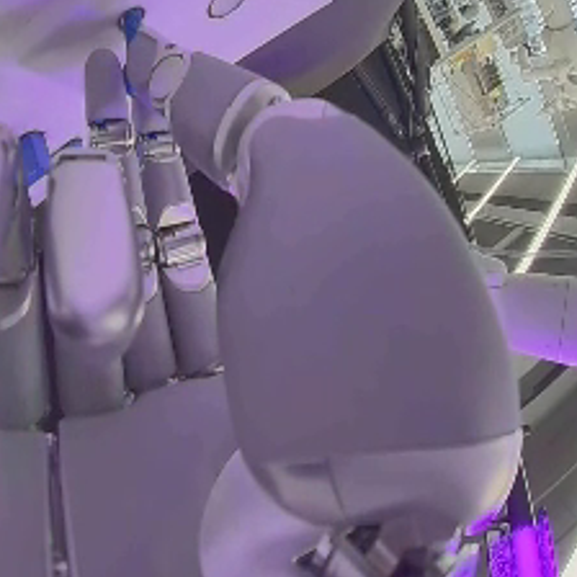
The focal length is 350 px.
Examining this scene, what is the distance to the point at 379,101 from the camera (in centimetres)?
66.5

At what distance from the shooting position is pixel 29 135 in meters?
0.131

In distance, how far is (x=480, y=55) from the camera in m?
2.786

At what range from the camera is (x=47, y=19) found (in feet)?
0.265

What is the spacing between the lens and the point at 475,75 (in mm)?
2935

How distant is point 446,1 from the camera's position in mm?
2821

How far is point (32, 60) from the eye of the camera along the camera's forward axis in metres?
0.093

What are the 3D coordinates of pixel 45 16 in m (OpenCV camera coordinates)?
(-0.080, -0.068, 0.079)

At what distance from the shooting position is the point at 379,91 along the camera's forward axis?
66.9 centimetres

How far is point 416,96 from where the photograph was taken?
2.073ft
